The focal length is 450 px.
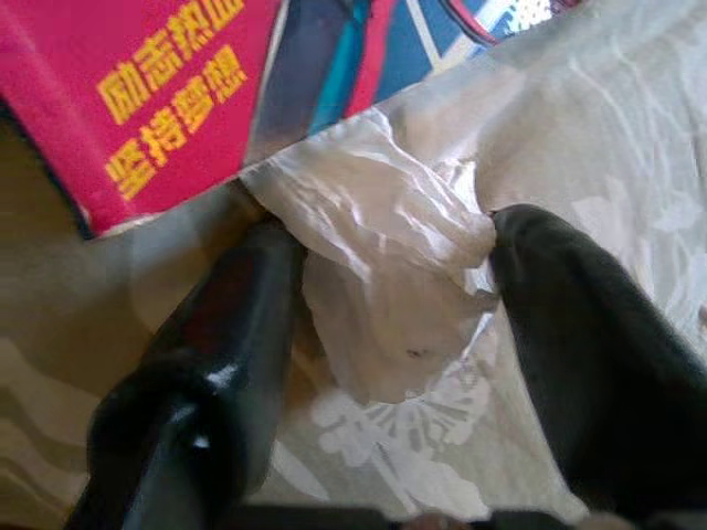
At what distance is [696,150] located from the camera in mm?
156

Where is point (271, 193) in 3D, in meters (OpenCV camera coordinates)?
(-0.016, -0.014, 0.089)

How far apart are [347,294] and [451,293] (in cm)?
2.1

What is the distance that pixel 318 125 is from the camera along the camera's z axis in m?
0.074

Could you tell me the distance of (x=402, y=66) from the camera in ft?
0.269

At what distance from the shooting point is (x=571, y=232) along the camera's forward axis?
82 millimetres

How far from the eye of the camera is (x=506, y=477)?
0.130m

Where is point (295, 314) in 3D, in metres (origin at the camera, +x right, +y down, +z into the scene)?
(-0.011, 0.010, 0.089)

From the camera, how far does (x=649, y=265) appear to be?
156 millimetres

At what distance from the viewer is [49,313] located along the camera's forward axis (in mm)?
75

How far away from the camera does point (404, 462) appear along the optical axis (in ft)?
0.372

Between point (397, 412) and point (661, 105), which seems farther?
point (661, 105)

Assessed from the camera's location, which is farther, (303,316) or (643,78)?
(643,78)

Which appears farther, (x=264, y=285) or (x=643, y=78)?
(x=643, y=78)

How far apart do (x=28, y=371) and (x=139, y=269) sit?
24mm

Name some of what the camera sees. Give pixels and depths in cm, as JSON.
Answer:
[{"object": "crumpled white scrap", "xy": [381, 248], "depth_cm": 8.8}]

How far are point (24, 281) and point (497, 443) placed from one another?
11.8cm

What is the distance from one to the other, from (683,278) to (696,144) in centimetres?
5.0
